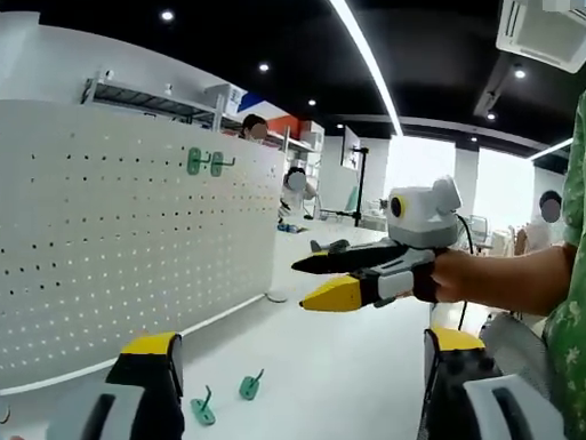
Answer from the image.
**Question:** Compute the norm of the vector from the white tabletop @ <316, 399> to point <263, 70>.
**Answer:** 160.9 inches

**Question:** Range to the white tabletop @ <316, 399>?
**Answer:** 11.0 inches

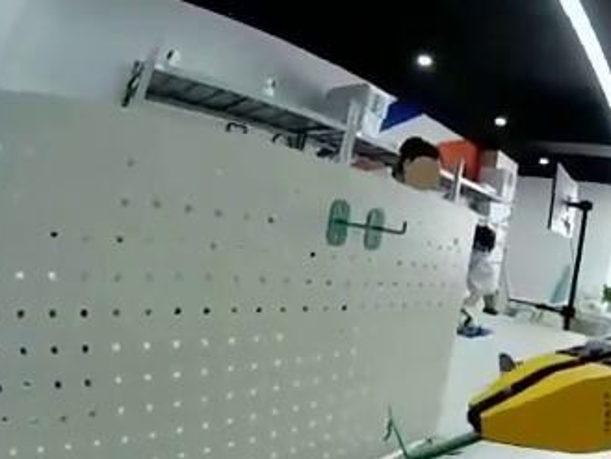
**Question:** Compute the norm of the vector from point <197, 207> to the white perforated metal mounting plate @ <147, 320>.
**Answer:** 3.7 inches

**Question:** Range to the white perforated metal mounting plate @ <147, 320>?
**Answer:** 11.0 inches

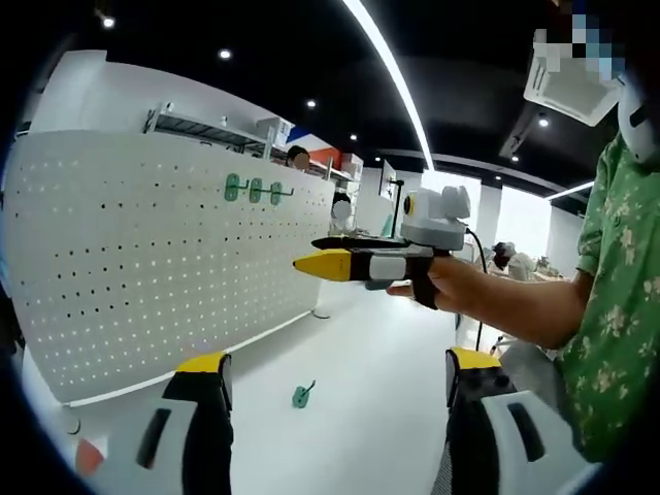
**Question:** Compute the norm of the vector from the white table @ <361, 382> to the white pegboard @ <165, 258>.
**Answer:** 15.5 inches

**Question:** Range to the white table @ <361, 382>?
**Answer:** 14.3 inches

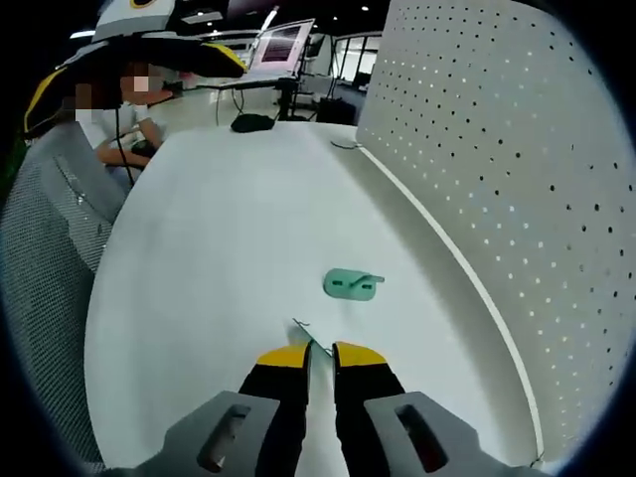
**Question:** Compute the norm of the vector from the hook assembly @ <303, 331> to the white table @ <219, 248>.
**Answer:** 4.3 inches

**Question:** Range to the green mounting plate @ <351, 284>?
**Answer:** 6.8 inches

